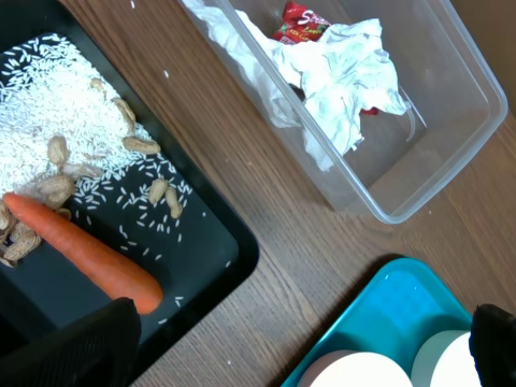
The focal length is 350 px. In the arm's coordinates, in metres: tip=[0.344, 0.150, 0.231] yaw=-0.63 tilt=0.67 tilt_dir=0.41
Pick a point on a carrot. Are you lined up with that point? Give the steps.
Carrot: pixel (117, 275)
Where the gripper would land, going straight down: (206, 258)
Gap right in the image ≈ -0.068 m
Gap up in the image ≈ -0.010 m
Image right, in the arm's axes = (cos(yaw), sin(yaw)) = (cos(-0.63), sin(-0.63)) = (0.808, -0.589)
Image up, in the arm's axes = (-sin(yaw), cos(yaw)) = (0.589, 0.808)
Move = gap right × image right + gap up × image up = -0.068 × (0.808, -0.589) + (-0.010) × (0.589, 0.808) = (-0.061, 0.032) m
Goal = tip + move = (0.344, 0.150) + (-0.061, 0.032) = (0.283, 0.182) m
Distance to move = √((-0.061)² + 0.032²) = 0.069 m
Lined up (within 0.02 m)? 0.069 ≥ 0.02, so no
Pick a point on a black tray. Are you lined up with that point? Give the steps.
Black tray: pixel (22, 301)
Where the gripper would land, going straight down: (206, 258)
Gap right in the image ≈ -0.136 m
Gap up in the image ≈ -0.030 m
Image right, in the arm's axes = (cos(yaw), sin(yaw)) = (cos(-0.63), sin(-0.63)) = (0.808, -0.589)
Image up, in the arm's axes = (-sin(yaw), cos(yaw)) = (0.589, 0.808)
Move = gap right × image right + gap up × image up = -0.136 × (0.808, -0.589) + (-0.030) × (0.589, 0.808) = (-0.128, 0.056) m
Goal = tip + move = (0.344, 0.150) + (-0.128, 0.056) = (0.216, 0.206) m
Distance to move = √((-0.128)² + 0.056²) = 0.140 m
Lined up (within 0.02 m)? 0.140 ≥ 0.02, so no
